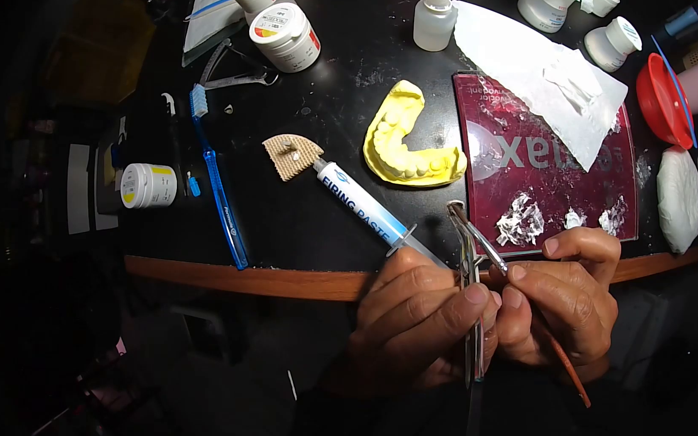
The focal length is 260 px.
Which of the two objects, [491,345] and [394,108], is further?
[394,108]

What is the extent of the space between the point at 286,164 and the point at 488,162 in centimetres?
15.0

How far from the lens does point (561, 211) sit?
154mm

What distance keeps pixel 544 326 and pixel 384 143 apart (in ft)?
0.518

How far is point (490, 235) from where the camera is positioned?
0.169m

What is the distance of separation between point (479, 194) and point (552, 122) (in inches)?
3.57

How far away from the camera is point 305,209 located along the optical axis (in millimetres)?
201

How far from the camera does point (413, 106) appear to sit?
0.173 m

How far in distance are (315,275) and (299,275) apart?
1.3 centimetres

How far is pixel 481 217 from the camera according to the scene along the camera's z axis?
0.169 meters

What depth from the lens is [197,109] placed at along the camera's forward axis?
20.6cm

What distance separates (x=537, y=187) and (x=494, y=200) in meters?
0.040

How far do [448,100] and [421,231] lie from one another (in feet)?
0.343

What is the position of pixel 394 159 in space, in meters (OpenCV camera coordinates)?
(0.032, -0.042, 0.180)

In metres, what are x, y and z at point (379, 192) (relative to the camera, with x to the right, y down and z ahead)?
(0.023, -0.019, 0.192)

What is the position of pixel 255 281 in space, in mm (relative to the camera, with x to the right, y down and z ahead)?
(-82, 54, 212)

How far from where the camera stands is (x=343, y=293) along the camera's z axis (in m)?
0.198

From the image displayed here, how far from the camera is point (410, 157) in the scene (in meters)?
0.181

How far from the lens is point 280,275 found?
0.680ft
